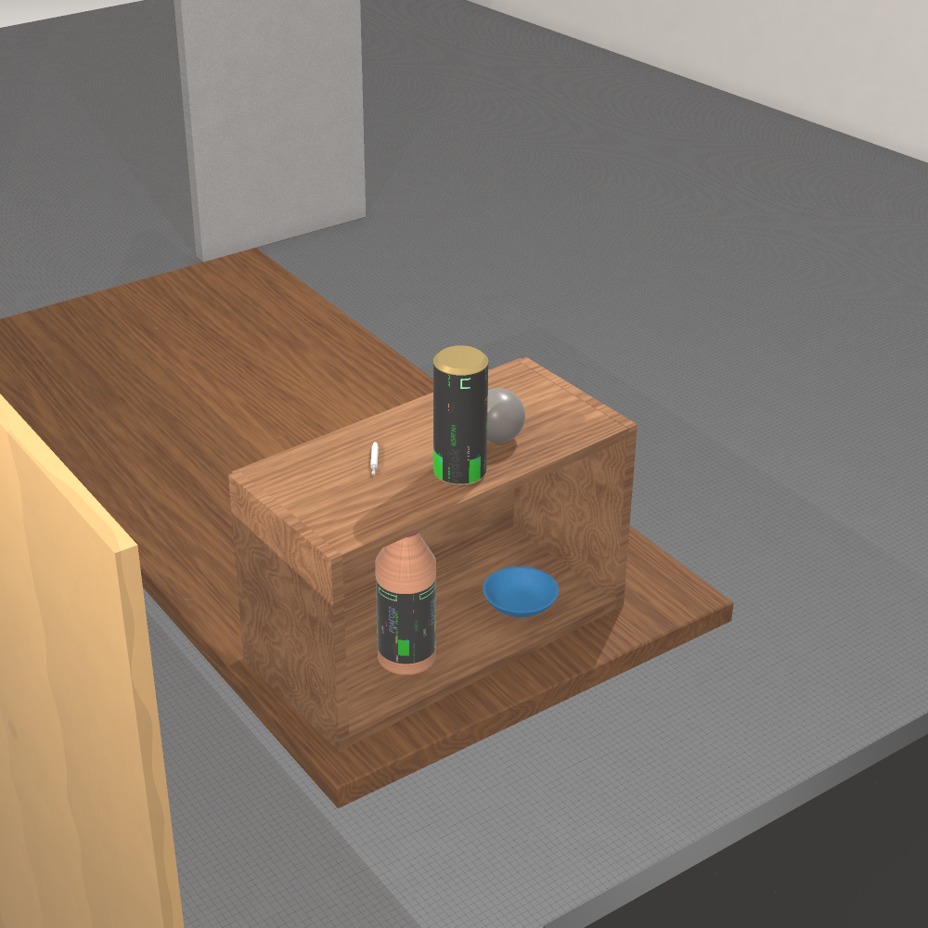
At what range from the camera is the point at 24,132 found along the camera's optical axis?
5.161 m

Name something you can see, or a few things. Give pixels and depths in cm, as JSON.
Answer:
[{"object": "bowl", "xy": [521, 591], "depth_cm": 188.9}, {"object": "bottle", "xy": [406, 606], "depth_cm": 172.4}]

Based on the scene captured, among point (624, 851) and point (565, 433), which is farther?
point (624, 851)

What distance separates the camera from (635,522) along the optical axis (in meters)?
3.441

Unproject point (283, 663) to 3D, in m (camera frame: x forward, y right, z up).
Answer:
(1.728, -0.186, -0.205)

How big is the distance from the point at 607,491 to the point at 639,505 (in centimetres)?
168.2

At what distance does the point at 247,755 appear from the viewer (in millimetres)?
2856

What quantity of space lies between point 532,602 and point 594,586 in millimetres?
81

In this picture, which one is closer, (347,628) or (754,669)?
(347,628)

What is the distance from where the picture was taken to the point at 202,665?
3.052 metres

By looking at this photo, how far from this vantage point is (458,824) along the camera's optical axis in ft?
8.941

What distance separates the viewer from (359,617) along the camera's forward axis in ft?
6.084

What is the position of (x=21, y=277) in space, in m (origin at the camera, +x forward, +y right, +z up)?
(4.344, -1.144, 0.484)

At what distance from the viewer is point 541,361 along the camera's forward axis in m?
3.996

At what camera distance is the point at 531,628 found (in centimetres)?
184.0

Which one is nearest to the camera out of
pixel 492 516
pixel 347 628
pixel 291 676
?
pixel 291 676

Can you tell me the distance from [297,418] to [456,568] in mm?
407

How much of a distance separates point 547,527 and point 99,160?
3.404 meters
